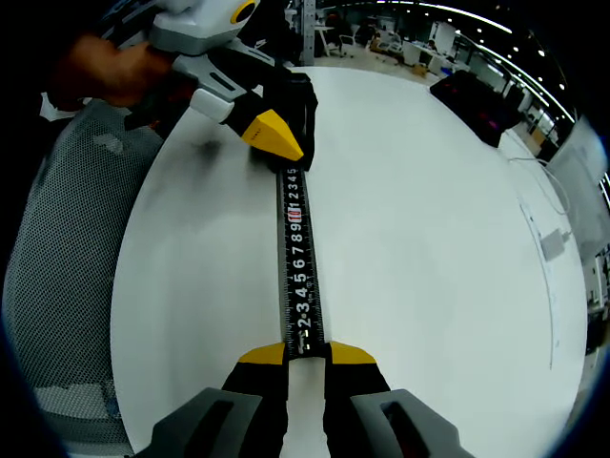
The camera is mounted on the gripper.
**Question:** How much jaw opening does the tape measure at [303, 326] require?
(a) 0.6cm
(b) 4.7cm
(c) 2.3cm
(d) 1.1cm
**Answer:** c

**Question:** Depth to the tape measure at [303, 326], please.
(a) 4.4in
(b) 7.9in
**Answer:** a

